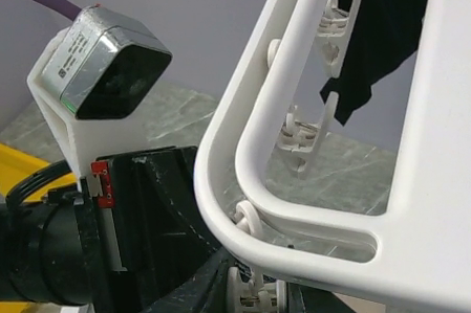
**Determine how far the end effector tips are from the white clip at (256, 303). Use cm.**
approx. 2.6 centimetres

